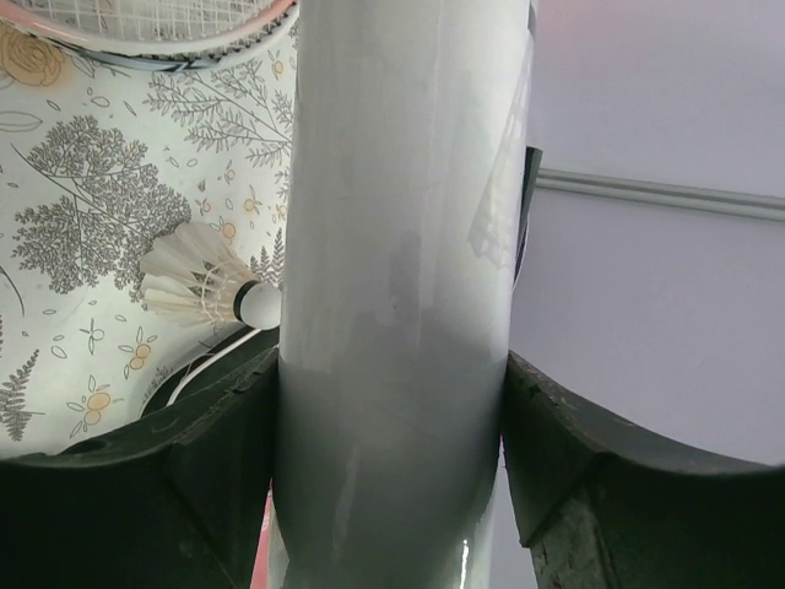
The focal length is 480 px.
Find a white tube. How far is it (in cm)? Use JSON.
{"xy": [412, 86], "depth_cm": 10.2}
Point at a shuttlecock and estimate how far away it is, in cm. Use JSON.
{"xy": [198, 282], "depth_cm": 27.4}
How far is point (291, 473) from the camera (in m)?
0.12
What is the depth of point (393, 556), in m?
0.11
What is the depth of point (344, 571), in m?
0.11
